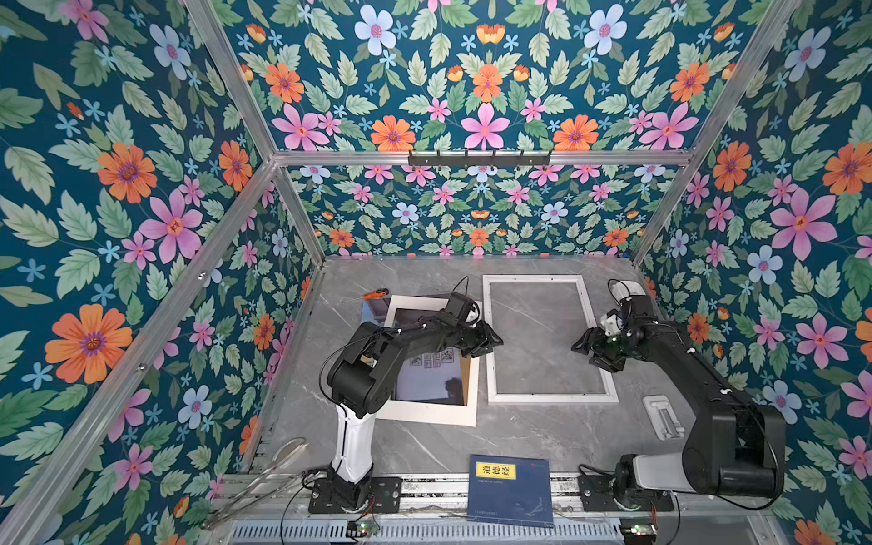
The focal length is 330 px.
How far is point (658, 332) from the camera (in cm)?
60.4
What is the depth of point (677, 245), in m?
1.05
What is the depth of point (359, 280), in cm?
116.4
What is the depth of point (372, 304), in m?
1.10
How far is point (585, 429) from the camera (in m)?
0.84
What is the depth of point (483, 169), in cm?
99.2
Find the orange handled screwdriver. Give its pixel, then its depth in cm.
(379, 292), 109.8 cm
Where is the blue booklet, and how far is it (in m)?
(503, 489), 0.754 m
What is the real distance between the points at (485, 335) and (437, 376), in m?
0.20
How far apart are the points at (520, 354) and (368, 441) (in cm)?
50.9
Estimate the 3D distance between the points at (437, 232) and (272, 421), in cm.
75.2
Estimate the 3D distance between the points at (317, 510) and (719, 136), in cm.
134.6
